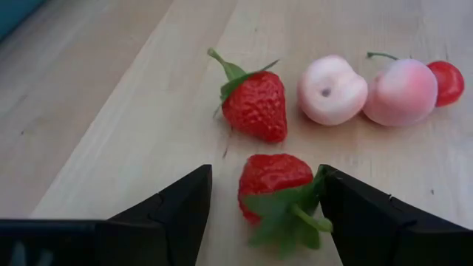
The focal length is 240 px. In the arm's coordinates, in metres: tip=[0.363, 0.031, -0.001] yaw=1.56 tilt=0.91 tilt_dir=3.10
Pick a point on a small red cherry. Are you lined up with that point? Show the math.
Small red cherry: pixel (446, 81)
Going straight down, the gripper lands at: (260, 177)
Error right in the picture ≈ 0.097 m
Error up in the picture ≈ 0.048 m
Picture right, in the arm's axes = (cos(yaw), sin(yaw)) = (cos(1.56), sin(1.56)) = (0.011, 1.000)
Picture up, in the arm's axes = (-sin(yaw), cos(yaw)) = (-1.000, 0.011)
Move = error right × picture right + error up × picture up = 0.097 × (0.011, 1.000) + 0.048 × (-1.000, 0.011) = (-0.047, 0.098) m
Target = tip + move = (0.363, 0.031) + (-0.047, 0.098) = (0.316, 0.129) m
Distance to move = √((-0.047)² + 0.098²) = 0.109 m
Lined up (within 0.02 m)? 0.109 ≥ 0.02, so no
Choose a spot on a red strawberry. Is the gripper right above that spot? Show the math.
Red strawberry: pixel (273, 181)
Going straight down, the gripper lands at: (260, 177)
Error right in the picture ≈ 0.002 m
Error up in the picture ≈ -0.009 m
Picture right, in the arm's axes = (cos(yaw), sin(yaw)) = (cos(1.56), sin(1.56)) = (0.011, 1.000)
Picture up, in the arm's axes = (-sin(yaw), cos(yaw)) = (-1.000, 0.011)
Move = error right × picture right + error up × picture up = 0.002 × (0.011, 1.000) + (-0.009) × (-1.000, 0.011) = (0.009, 0.002) m
Target = tip + move = (0.363, 0.031) + (0.009, 0.002) = (0.372, 0.033) m
Distance to move = √(0.009² + 0.002²) = 0.009 m
Lined up (within 0.02 m)? 0.009 < 0.02, so yes
